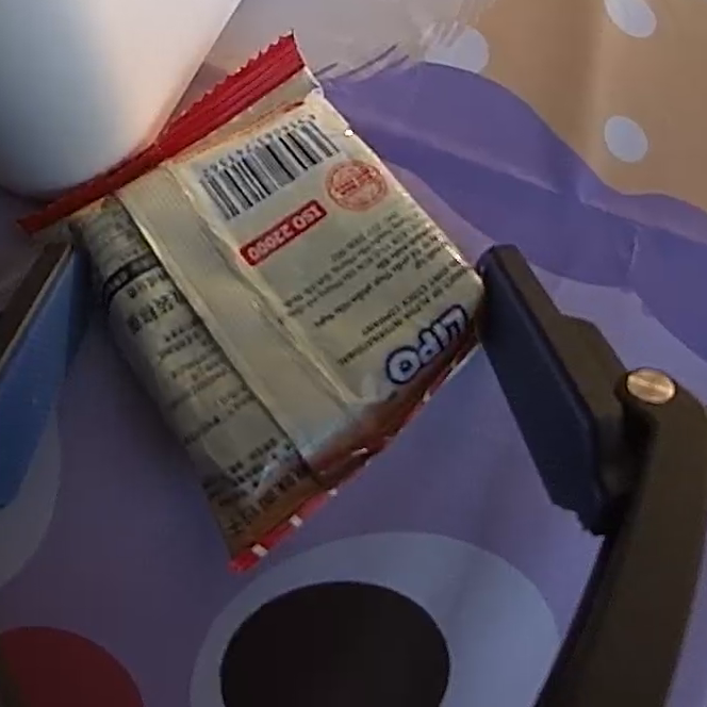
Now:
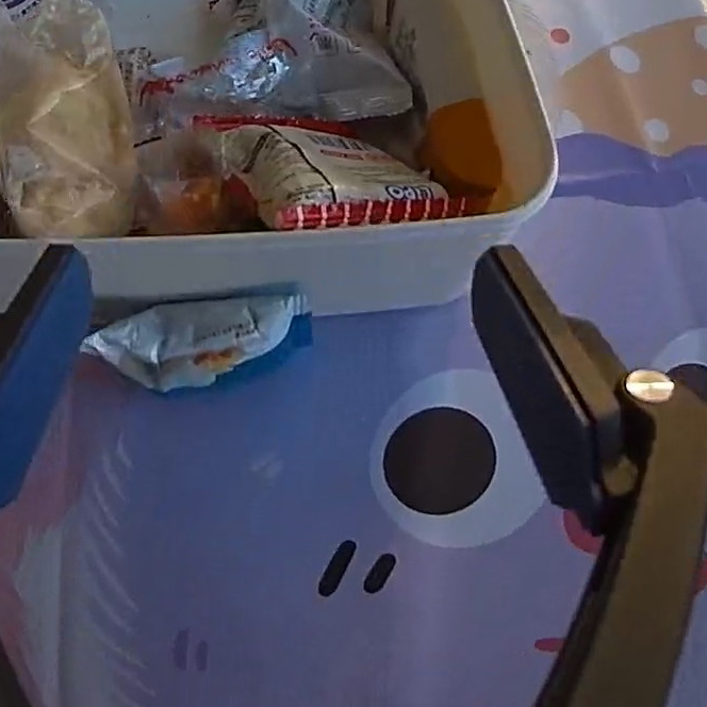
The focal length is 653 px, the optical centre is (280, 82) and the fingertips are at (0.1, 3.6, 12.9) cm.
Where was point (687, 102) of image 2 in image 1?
[705, 126]
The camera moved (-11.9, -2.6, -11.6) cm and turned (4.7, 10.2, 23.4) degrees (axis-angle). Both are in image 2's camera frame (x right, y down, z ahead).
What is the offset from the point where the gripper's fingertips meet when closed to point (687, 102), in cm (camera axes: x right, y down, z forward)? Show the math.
Same point in image 1: (705, 126)
Lens distortion: too large to triangulate
Estimated depth ≈ 27.8 cm
Right of the camera ≈ 20.1 cm
Down from the camera ≈ 1.0 cm
Offset = (right, down, depth) - fingertips = (20.1, 1.0, 27.8) - (0.1, 3.6, 12.9) = (20.0, -2.6, 14.9) cm
Between the fingers? no
